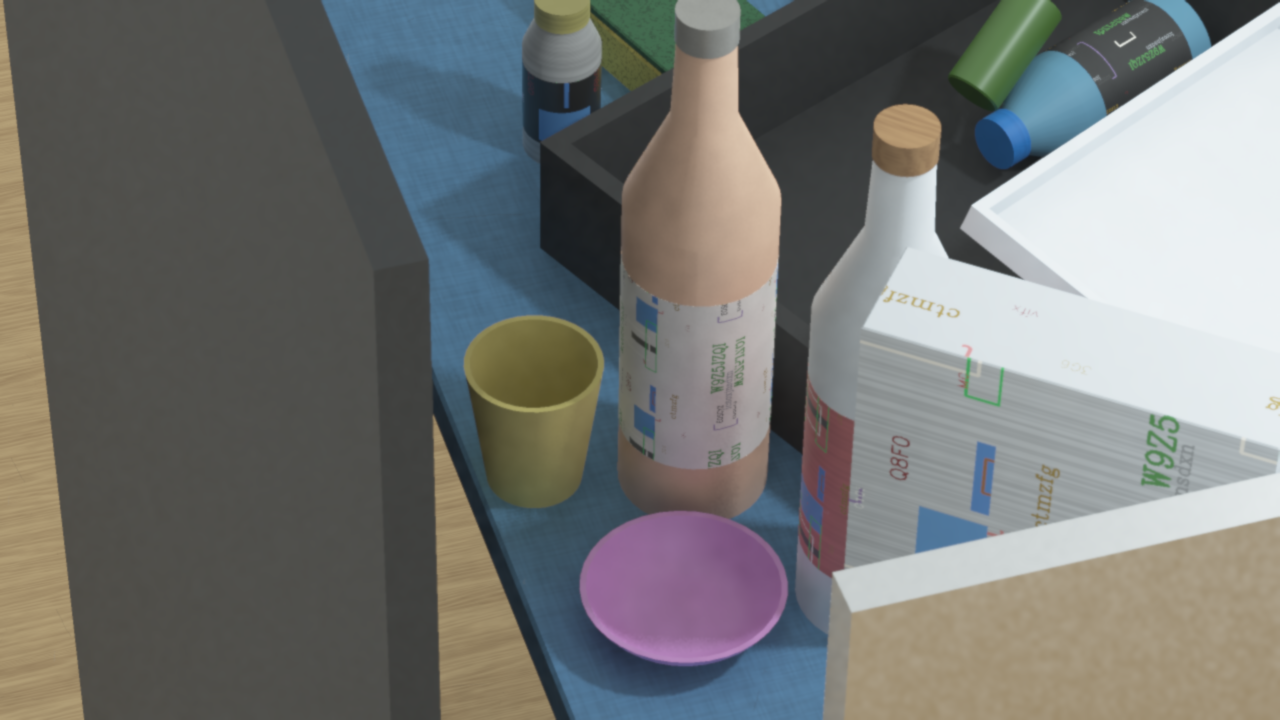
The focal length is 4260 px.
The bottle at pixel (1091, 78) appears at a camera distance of 231 cm.
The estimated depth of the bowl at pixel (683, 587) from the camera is 210 cm.
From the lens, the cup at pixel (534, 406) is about 216 cm away.
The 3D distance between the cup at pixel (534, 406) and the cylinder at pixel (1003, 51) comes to 34 cm.
